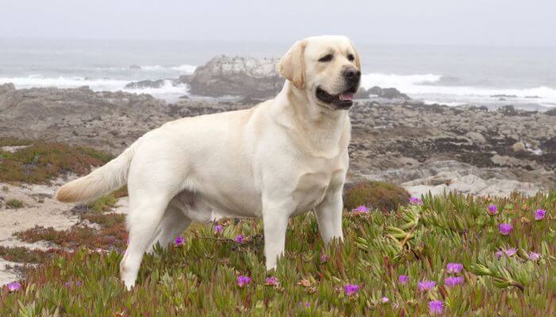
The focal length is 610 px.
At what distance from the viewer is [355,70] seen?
4973mm

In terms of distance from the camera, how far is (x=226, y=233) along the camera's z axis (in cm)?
664

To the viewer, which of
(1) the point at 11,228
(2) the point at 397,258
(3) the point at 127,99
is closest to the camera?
(2) the point at 397,258

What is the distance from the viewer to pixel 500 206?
6414mm

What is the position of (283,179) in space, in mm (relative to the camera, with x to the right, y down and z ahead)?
(44, 178, 5164)

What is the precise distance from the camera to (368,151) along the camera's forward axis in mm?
31109

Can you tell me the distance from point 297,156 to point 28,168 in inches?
663

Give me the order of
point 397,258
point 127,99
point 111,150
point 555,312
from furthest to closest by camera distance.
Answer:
point 127,99
point 111,150
point 397,258
point 555,312

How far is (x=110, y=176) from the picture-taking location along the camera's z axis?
6.02 m

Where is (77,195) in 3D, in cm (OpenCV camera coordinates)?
(-195, 36, 595)

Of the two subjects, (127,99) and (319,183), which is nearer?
(319,183)

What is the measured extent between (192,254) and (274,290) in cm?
195

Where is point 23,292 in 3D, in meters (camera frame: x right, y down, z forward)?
(-1.82, 0.96, 4.37)

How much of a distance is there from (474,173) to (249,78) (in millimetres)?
48674

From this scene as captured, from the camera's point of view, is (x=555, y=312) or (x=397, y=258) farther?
(x=397, y=258)

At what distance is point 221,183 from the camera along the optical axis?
18.6ft

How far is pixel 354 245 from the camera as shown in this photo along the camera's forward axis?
5492 mm

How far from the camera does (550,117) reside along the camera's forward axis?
43938 millimetres

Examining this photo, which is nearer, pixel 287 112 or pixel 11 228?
pixel 287 112

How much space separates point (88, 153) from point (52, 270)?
61.1 feet

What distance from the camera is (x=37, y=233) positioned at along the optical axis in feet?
44.8

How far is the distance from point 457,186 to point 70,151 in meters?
13.8

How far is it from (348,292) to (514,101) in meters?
67.6
